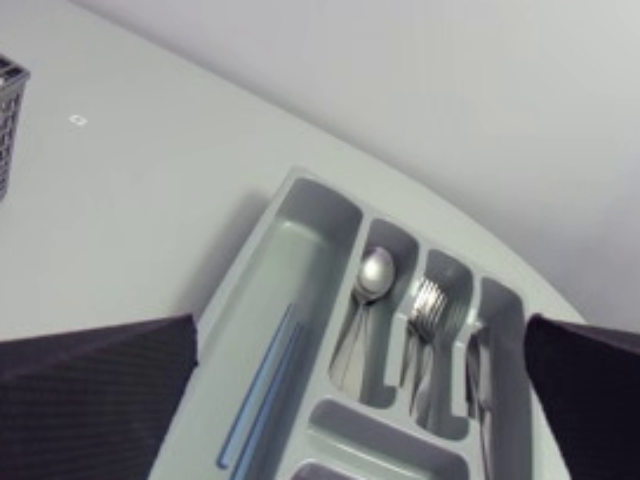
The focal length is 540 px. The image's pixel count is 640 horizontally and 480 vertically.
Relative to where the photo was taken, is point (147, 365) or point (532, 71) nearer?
point (147, 365)

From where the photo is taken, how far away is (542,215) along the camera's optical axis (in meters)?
0.806

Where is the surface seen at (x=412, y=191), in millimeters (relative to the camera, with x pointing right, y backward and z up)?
(131, -749, 68)

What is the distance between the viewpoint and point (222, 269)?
18.17 inches

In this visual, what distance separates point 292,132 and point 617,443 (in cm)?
67.7

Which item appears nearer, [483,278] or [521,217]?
[483,278]

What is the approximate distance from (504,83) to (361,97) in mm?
208

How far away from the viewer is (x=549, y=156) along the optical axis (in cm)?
74.9

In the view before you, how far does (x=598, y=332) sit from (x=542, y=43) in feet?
2.287

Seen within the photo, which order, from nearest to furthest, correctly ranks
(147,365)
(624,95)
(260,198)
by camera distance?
(147,365)
(260,198)
(624,95)

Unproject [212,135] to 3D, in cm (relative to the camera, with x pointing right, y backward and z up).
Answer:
(-12.8, -61.6, 12.2)

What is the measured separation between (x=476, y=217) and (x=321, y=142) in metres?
0.285

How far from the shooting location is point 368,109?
75.8 cm

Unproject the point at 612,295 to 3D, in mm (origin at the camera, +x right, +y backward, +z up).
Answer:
(530, -871, -111)

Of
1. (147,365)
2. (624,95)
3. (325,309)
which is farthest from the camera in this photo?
(624,95)

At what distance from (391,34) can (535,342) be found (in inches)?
26.31

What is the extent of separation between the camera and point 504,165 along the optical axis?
2.530 ft

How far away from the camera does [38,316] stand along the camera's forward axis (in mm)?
338

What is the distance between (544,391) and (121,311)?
0.344 metres

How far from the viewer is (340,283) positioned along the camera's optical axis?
1.438 ft

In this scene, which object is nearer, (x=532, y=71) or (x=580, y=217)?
(x=532, y=71)

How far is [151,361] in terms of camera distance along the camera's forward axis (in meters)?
0.086

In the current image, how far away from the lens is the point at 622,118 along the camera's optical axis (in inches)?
27.30
